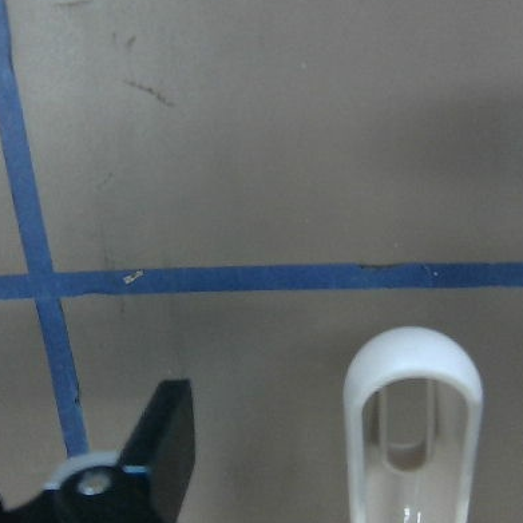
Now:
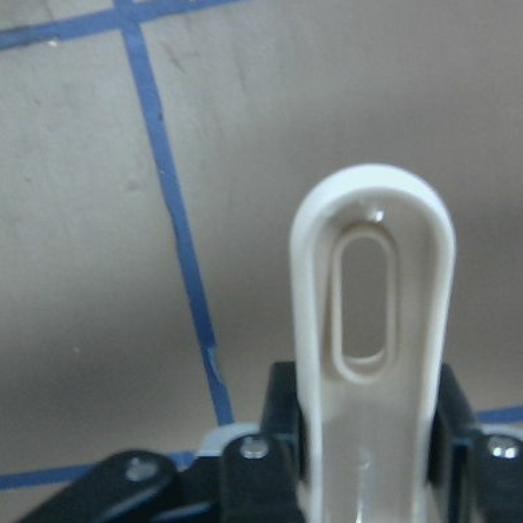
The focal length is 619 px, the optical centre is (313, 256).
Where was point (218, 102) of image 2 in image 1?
hidden
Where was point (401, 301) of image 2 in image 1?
moved
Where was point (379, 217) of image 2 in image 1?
moved
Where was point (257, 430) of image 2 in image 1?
on the gripper
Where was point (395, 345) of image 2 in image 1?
moved
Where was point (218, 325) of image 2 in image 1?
out of view
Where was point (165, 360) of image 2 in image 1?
out of view
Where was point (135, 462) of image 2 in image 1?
on the gripper
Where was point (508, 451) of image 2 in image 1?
on the gripper
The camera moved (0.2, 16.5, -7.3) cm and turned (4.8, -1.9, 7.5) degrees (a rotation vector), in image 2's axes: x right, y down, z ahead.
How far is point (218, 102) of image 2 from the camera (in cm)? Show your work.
Same point in image 1: hidden, so can't triangulate
Depth ≈ 31.5 cm
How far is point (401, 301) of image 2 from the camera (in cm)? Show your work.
Same point in image 1: it moved, so can't triangulate
Depth ≈ 14.0 cm
